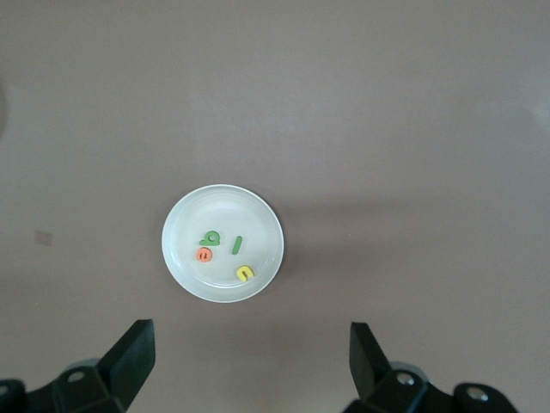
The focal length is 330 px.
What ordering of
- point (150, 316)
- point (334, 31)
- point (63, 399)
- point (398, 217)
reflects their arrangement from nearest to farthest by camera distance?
point (63, 399), point (334, 31), point (398, 217), point (150, 316)

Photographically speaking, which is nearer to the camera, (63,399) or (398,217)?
(63,399)

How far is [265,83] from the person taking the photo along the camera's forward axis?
524mm

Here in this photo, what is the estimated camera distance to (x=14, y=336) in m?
0.603

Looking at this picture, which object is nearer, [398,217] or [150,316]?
[398,217]

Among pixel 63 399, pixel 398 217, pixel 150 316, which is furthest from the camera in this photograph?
pixel 150 316

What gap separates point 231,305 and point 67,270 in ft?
0.970

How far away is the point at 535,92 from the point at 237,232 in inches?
20.60

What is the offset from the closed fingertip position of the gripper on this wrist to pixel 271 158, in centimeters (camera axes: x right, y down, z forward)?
(0.1, -14.0, 37.9)

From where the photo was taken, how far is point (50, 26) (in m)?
0.520

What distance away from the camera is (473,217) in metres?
0.549

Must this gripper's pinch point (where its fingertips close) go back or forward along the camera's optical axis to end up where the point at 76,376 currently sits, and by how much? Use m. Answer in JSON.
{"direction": "back", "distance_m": 0.059}

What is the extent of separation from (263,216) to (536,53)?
493mm

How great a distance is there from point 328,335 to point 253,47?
0.496 m

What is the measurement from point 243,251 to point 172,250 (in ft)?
0.388

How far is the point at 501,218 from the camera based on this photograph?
54.8 centimetres

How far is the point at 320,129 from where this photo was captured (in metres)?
0.533

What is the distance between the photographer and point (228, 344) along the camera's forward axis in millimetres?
595

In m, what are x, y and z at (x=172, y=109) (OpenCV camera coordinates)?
(-0.169, -0.158, 0.534)

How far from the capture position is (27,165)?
55.4cm

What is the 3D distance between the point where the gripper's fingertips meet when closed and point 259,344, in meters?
0.468

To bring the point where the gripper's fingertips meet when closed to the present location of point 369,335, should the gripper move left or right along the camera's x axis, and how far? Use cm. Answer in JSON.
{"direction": "right", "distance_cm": 4.8}

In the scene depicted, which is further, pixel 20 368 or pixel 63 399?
pixel 20 368

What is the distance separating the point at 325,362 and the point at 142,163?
18.55 inches

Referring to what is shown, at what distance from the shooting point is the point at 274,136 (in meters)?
0.537

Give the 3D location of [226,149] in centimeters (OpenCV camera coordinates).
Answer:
(-8.3, -9.5, 54.2)

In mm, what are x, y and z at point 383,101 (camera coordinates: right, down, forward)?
(169, -167, 524)
